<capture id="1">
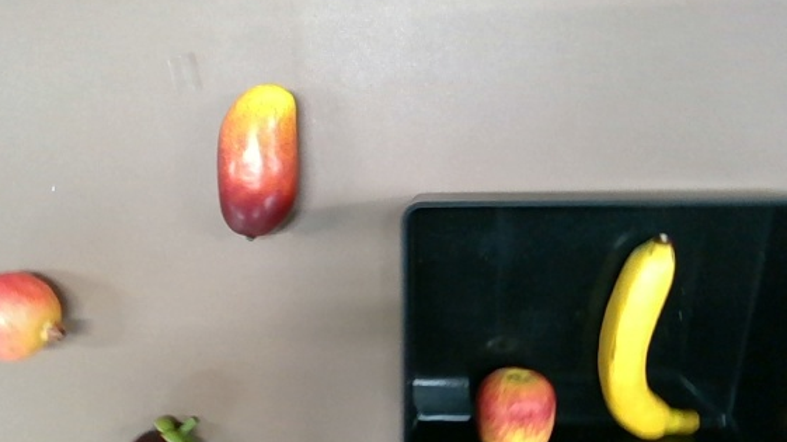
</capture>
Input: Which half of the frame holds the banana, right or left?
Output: right
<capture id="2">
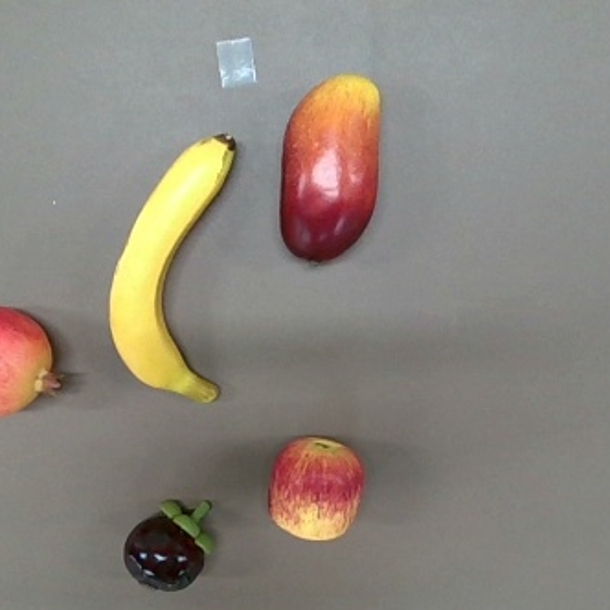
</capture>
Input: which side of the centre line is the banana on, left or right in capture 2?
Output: left
